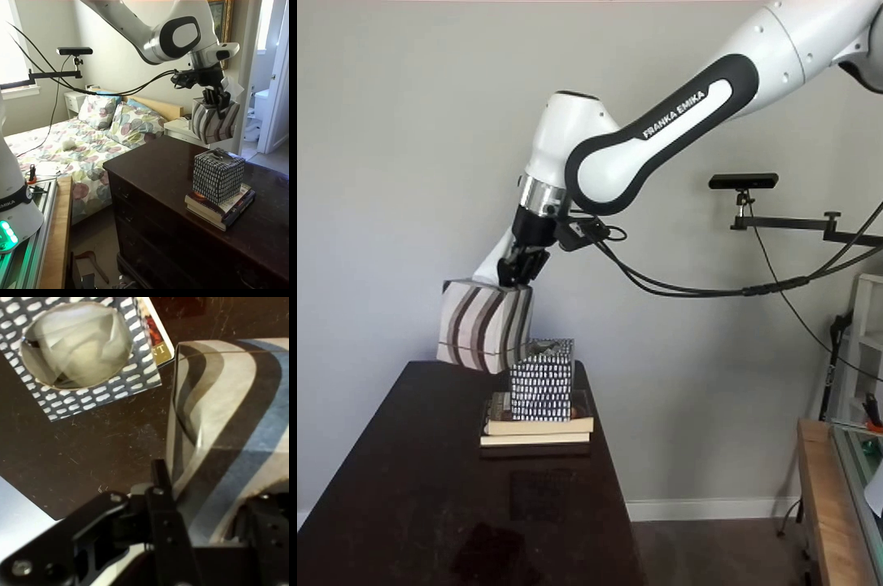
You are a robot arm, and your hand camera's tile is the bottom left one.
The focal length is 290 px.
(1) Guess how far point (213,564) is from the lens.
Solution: Close to 9.1 centimeters.
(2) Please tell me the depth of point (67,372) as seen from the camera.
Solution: About 24.3 centimeters.
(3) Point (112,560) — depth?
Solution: Approximately 11.7 centimeters.
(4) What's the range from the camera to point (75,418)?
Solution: About 49.3 centimeters.
